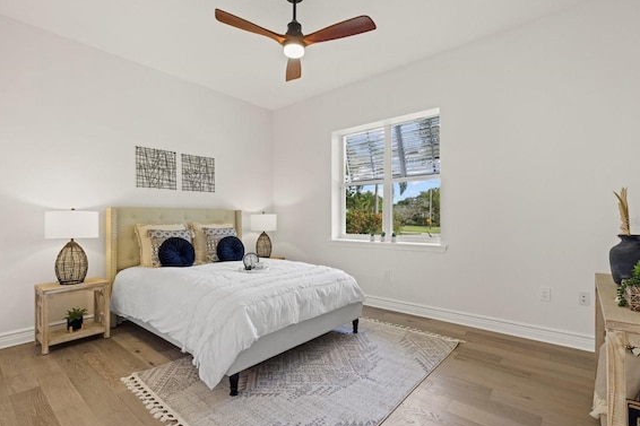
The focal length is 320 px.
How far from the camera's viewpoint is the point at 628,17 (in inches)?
103

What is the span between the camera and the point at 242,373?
7.39ft

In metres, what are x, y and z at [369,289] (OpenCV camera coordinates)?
(0.60, 0.96, 4.03)

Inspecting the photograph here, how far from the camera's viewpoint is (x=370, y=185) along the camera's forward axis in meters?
4.30

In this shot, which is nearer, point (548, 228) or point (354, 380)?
point (354, 380)

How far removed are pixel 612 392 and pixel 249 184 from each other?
432 centimetres

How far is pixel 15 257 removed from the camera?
8.84 ft

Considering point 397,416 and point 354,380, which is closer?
point 397,416

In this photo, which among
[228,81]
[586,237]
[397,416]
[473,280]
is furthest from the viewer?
[228,81]

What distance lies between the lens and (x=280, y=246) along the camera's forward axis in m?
5.00

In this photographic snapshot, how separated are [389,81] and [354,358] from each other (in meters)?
3.07

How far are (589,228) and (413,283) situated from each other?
1.62 meters

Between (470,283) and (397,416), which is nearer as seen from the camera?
(397,416)

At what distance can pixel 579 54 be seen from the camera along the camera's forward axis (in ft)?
9.19

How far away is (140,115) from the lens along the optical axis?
3594 millimetres

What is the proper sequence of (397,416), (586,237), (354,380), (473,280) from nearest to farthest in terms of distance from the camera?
(397,416)
(354,380)
(586,237)
(473,280)

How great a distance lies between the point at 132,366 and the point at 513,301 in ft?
10.8

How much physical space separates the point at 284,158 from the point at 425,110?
224 cm

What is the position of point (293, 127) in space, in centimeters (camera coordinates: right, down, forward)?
(-42, -130, 491)

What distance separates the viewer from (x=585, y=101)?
2.77m

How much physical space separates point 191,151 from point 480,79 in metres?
3.36

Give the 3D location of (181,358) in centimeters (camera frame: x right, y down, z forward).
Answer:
(-109, 114, 244)

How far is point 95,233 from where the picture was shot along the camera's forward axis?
2.72 meters
